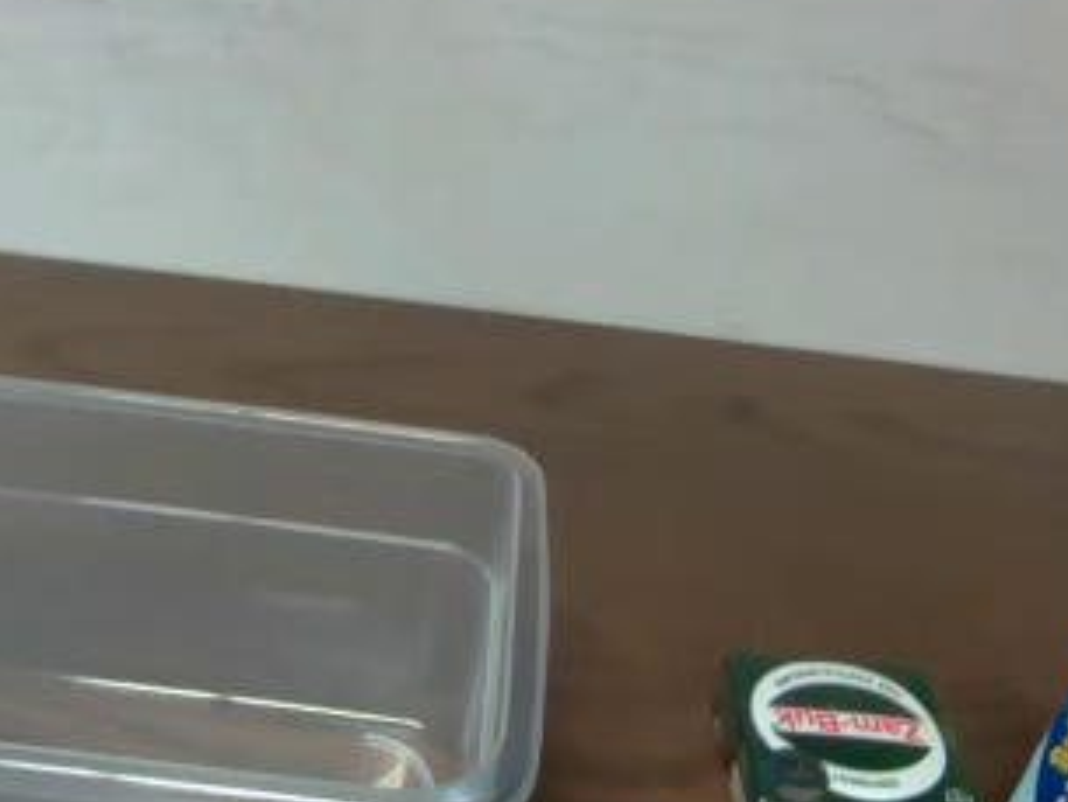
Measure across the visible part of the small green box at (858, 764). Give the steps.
Real size ≈ 6.7 cm
Opposite edges: (722, 753), (966, 774)
Apparent size = √((966 - 722)² + (774 - 753)²) = 245 px
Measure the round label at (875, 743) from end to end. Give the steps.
Real size ≈ 5.4 cm
Opposite edges: (775, 671), (934, 786)
Apparent size = √((934 - 775)² + (786 - 671)²) = 196 px
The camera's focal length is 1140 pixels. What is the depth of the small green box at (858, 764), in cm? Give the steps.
Distance from the camera = focal length × real size / apparent size = 1140 × 6.7 / 245 = 31.2 cm
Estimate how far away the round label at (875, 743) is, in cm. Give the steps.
Distance from the camera = focal length × real size / apparent size = 1140 × 5.4 / 196 = 31.4 cm
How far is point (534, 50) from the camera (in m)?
0.53
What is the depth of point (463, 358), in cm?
55.9
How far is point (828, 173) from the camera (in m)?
0.55
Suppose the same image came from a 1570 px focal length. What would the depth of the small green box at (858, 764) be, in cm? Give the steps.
Distance from the camera = focal length × real size / apparent size = 1570 × 6.7 / 245 = 42.9 cm
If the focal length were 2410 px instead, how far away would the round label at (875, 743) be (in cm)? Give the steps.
Distance from the camera = focal length × real size / apparent size = 2410 × 5.4 / 196 = 66.4 cm
